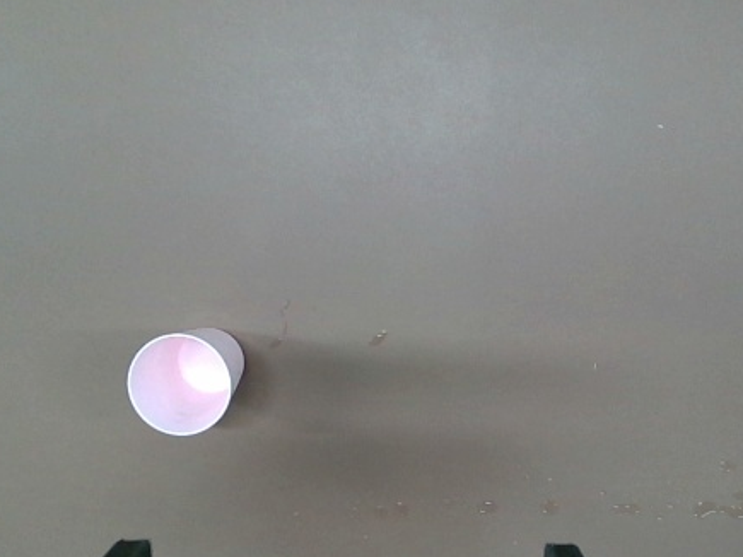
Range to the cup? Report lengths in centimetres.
About 55.8 cm
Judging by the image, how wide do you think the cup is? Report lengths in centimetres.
About 7.9 cm
